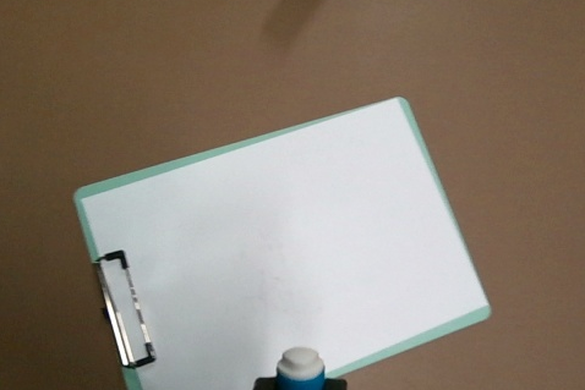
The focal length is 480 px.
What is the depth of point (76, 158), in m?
0.406
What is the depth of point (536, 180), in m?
0.457
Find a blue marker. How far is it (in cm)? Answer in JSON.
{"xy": [300, 367], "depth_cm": 14.8}
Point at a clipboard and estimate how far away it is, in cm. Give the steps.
Position in the image: (311, 235)
Edge pixels: (110, 318), (453, 215)
Size in the image = √((453 - 110)² + (318 - 215)²) = 358 px
Physical size ≈ 30.8 cm
Depth = focal length × physical size / size in the image = 480 × 30.8 / 358 = 41.3 cm
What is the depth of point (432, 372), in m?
0.408
